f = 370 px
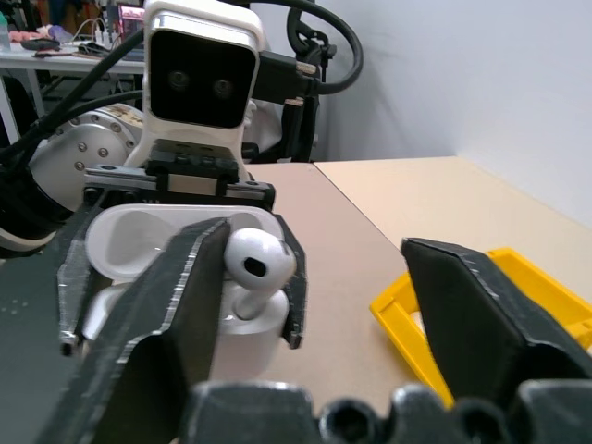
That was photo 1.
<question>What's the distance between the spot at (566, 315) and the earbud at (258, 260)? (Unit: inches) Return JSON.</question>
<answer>{"result_in": 16.3}</answer>
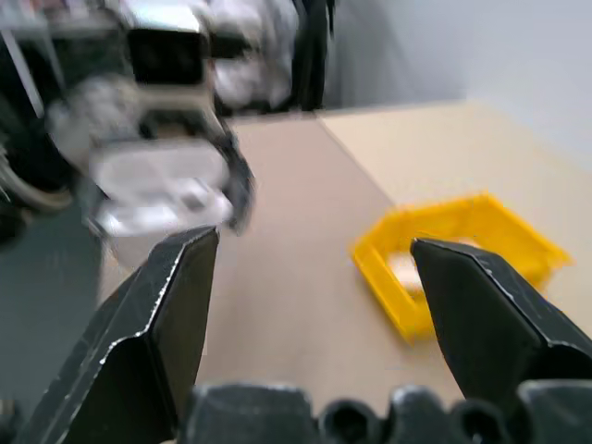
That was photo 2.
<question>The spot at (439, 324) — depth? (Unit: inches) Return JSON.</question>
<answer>{"result_in": 3.4}</answer>
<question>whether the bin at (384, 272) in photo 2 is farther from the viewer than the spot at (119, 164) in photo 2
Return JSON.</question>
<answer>{"result": true}</answer>
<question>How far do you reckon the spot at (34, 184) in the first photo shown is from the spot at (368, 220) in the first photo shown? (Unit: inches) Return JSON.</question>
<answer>{"result_in": 18.7}</answer>
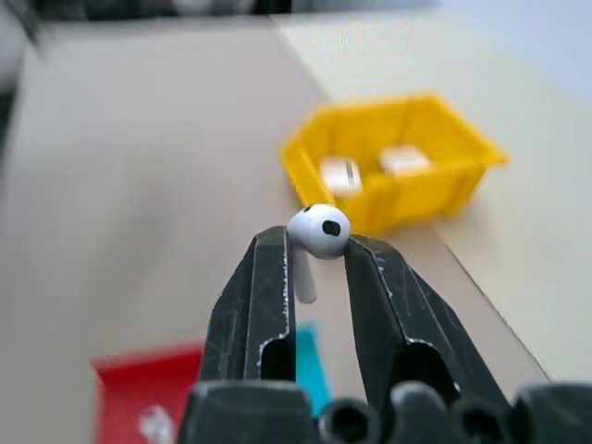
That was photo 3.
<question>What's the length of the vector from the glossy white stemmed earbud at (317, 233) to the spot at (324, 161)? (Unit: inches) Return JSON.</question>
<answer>{"result_in": 11.7}</answer>
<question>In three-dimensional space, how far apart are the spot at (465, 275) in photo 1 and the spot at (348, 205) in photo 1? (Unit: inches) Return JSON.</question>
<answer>{"result_in": 22.5}</answer>
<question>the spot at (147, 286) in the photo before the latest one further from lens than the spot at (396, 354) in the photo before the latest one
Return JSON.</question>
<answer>{"result": false}</answer>
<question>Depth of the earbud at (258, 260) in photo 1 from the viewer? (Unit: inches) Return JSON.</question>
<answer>{"result_in": 3.6}</answer>
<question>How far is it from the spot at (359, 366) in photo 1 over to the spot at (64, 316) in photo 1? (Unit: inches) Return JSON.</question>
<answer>{"result_in": 11.7}</answer>
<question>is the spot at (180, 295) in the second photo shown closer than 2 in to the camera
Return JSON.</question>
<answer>{"result": false}</answer>
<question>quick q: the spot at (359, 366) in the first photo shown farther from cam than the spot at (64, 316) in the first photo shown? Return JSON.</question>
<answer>{"result": true}</answer>
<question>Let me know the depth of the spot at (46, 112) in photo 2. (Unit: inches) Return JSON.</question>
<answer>{"result_in": 11.2}</answer>
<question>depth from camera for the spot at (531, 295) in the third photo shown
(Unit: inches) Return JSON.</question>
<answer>{"result_in": 12.8}</answer>
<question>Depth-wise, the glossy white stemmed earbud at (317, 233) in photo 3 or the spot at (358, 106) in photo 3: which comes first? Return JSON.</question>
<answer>{"result": "glossy white stemmed earbud at (317, 233) in photo 3"}</answer>
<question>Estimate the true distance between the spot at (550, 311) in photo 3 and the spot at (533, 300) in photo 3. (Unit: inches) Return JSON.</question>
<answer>{"result_in": 0.6}</answer>
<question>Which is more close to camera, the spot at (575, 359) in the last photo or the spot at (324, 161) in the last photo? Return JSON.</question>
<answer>{"result": "spot at (575, 359) in the last photo"}</answer>
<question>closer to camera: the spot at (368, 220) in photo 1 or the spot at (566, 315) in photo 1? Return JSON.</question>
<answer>{"result": "spot at (566, 315) in photo 1"}</answer>
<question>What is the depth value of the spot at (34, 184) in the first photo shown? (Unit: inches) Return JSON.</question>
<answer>{"result_in": 8.7}</answer>
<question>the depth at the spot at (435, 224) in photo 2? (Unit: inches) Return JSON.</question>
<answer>{"result_in": 16.5}</answer>
